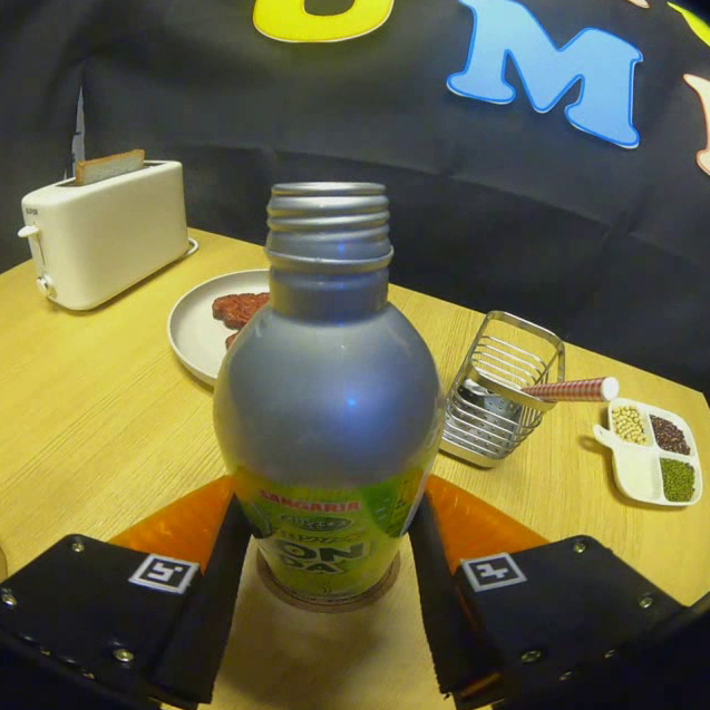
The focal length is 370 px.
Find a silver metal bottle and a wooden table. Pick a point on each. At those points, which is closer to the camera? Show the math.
Silver metal bottle: pixel (326, 386), depth ≈ 7.4 cm
Wooden table: pixel (58, 408), depth ≈ 25.7 cm
Comparison: 7.4 < 25.7
Closer: silver metal bottle
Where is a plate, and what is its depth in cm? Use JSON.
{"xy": [203, 336], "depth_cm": 35.2}
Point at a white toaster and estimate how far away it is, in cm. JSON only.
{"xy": [108, 232], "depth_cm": 35.8}
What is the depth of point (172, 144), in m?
0.636
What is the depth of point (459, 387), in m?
0.254
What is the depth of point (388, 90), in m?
0.432
